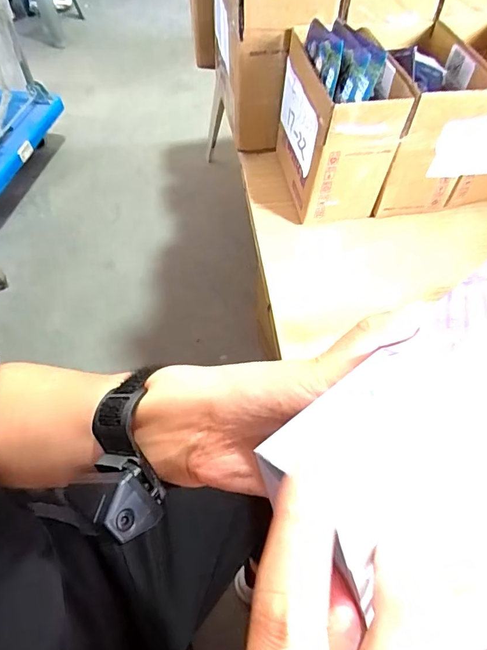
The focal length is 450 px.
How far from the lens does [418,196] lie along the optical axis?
532mm

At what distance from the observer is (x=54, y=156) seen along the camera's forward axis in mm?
1887

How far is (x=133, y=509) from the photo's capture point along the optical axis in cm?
24.0

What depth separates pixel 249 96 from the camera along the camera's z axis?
58.6 cm

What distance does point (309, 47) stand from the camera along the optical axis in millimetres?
465

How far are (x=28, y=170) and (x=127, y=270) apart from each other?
2.873 feet

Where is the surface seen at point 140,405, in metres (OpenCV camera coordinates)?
(-0.061, 0.048, 0.267)

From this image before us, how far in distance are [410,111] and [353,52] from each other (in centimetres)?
7.7

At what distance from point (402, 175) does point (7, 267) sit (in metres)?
1.420

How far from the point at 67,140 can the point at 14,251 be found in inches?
25.04

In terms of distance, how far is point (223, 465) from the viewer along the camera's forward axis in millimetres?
250

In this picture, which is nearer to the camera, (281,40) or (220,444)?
(220,444)

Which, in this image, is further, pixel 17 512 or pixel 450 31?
pixel 450 31

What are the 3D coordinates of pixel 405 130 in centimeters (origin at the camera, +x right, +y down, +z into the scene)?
(16.3, -19.6, 45.8)

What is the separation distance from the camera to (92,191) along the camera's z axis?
1.826 metres

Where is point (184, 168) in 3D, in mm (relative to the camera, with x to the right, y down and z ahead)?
(-243, -640, 1844)

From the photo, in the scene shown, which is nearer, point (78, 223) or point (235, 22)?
point (235, 22)

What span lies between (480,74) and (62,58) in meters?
2.531

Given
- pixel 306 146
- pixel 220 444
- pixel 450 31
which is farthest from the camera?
pixel 450 31

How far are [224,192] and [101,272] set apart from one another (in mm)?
582

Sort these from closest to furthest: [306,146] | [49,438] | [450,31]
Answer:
[49,438]
[306,146]
[450,31]

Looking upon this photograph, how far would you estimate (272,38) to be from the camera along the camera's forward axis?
51.6 cm

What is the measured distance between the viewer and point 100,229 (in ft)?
5.587
